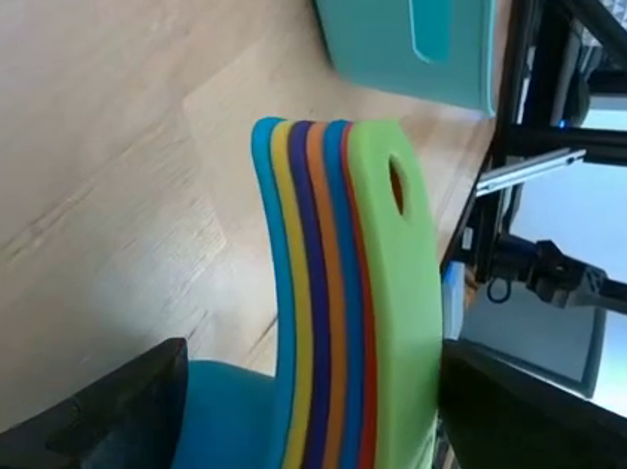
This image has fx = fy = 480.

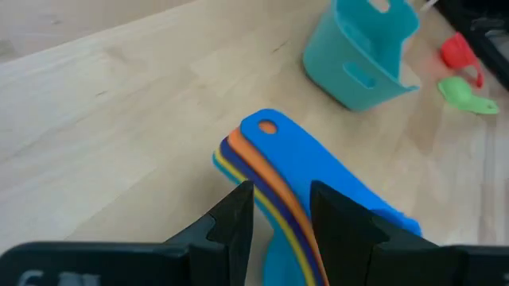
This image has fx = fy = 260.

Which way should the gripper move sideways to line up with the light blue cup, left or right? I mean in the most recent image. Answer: right
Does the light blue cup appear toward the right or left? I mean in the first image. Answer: right
